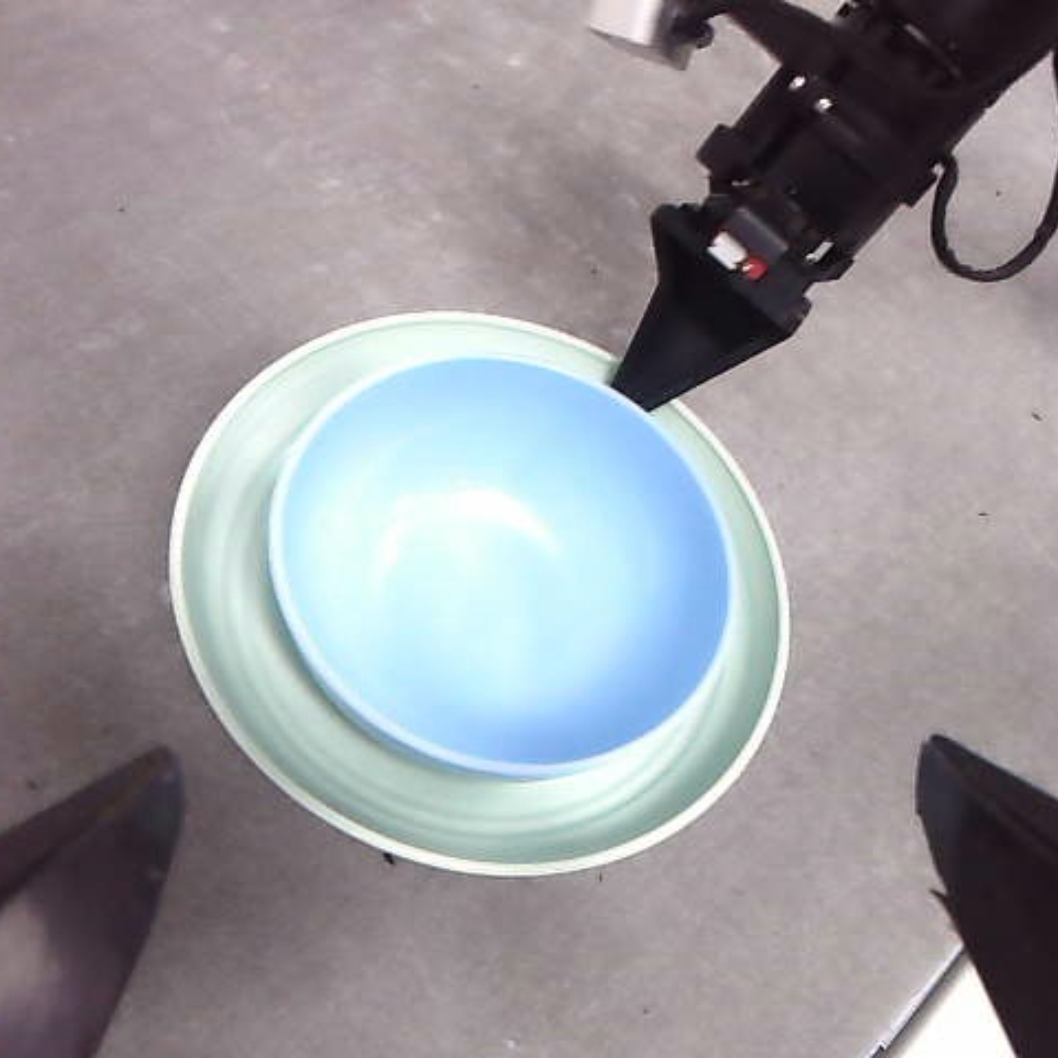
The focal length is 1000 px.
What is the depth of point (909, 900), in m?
0.370
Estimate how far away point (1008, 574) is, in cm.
46.2
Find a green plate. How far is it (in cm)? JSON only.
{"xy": [481, 825], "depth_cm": 29.2}
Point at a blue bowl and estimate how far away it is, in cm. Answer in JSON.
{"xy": [501, 552], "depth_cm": 35.6}
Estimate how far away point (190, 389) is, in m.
0.448
